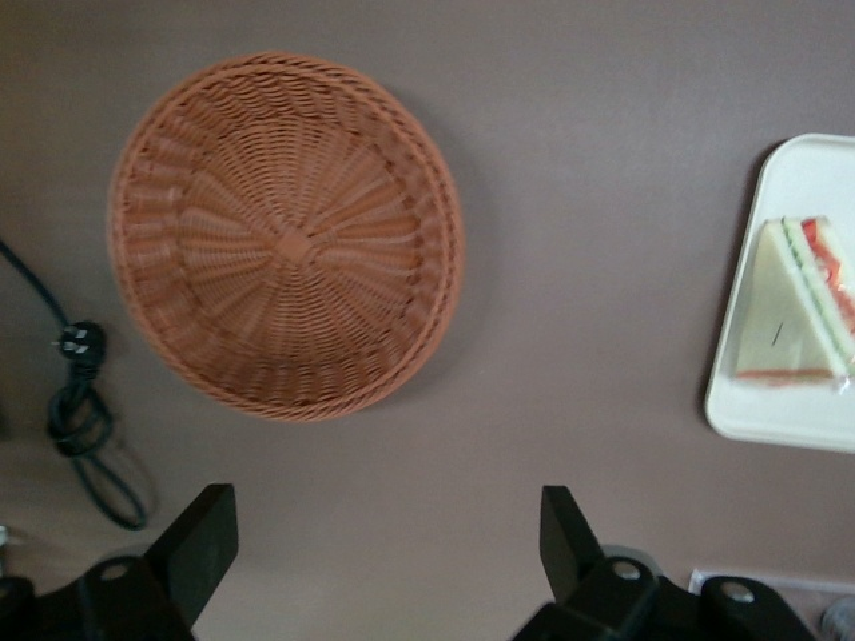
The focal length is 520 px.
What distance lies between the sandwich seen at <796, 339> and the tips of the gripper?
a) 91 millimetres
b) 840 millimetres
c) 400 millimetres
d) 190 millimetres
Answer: c) 400 millimetres
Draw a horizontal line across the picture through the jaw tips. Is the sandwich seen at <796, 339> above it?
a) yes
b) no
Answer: a) yes
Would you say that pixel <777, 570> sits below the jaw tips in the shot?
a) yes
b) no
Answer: a) yes
